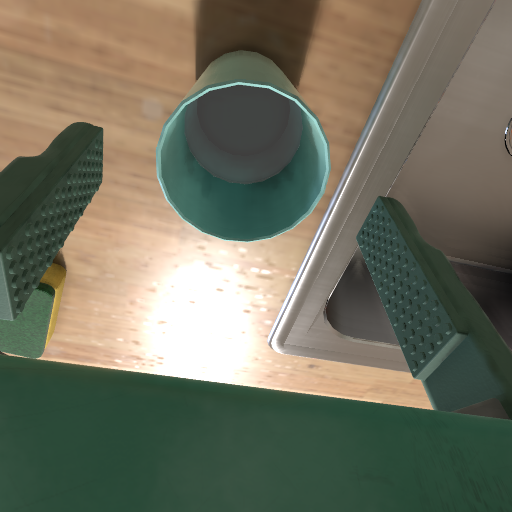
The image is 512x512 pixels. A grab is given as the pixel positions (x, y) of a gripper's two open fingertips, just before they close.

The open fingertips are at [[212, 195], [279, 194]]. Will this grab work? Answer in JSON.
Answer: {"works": false, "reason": "too_narrow"}

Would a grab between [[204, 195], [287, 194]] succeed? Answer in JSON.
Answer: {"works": false, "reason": "too_narrow"}

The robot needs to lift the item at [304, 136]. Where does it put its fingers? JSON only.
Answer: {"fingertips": [[166, 110], [319, 112]]}

